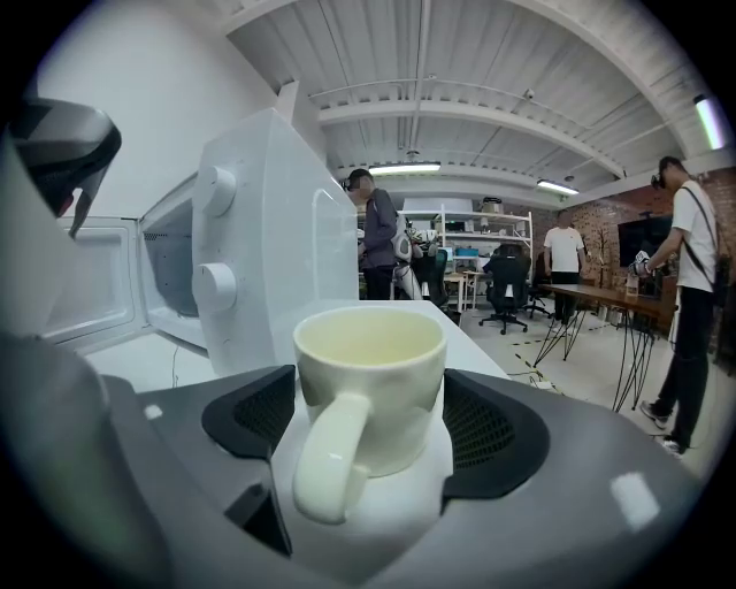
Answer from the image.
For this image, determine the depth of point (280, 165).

11 centimetres

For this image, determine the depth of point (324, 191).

19 centimetres

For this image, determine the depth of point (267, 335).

11 centimetres

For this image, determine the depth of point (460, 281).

207 centimetres

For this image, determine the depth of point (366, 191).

121 centimetres

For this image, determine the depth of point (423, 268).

178 centimetres

